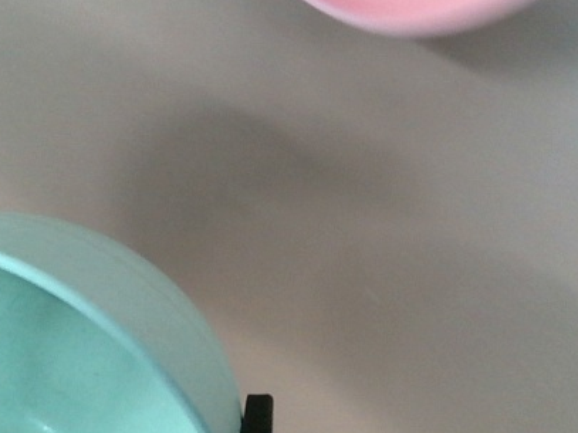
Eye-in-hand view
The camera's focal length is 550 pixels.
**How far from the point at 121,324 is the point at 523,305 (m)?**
Around 0.204 m.

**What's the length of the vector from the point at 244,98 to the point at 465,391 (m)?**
Around 0.187 m.

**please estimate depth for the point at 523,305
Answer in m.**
Around 0.255 m.

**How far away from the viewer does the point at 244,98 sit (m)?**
Around 0.275 m.

